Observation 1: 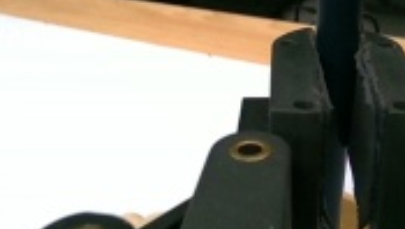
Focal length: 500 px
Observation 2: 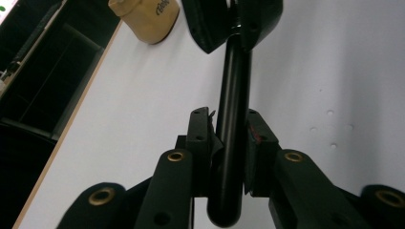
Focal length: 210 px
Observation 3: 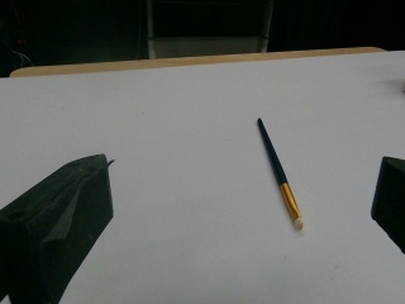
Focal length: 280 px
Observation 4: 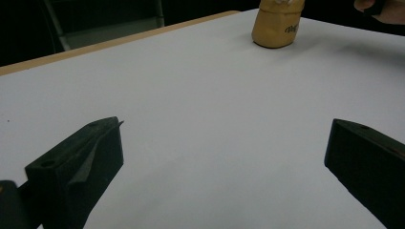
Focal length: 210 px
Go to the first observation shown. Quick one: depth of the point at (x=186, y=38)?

about 47.6 centimetres

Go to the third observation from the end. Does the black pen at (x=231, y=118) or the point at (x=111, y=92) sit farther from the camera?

the point at (x=111, y=92)

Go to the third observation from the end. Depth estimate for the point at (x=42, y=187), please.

about 35.6 centimetres

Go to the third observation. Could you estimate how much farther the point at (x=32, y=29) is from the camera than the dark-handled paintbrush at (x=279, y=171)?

about 136.7 centimetres

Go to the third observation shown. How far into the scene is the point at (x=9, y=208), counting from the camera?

about 6.0 centimetres

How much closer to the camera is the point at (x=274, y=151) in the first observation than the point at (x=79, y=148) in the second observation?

26.7 centimetres

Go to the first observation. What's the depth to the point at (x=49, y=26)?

about 51.2 centimetres

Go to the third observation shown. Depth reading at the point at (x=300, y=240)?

about 18.7 centimetres

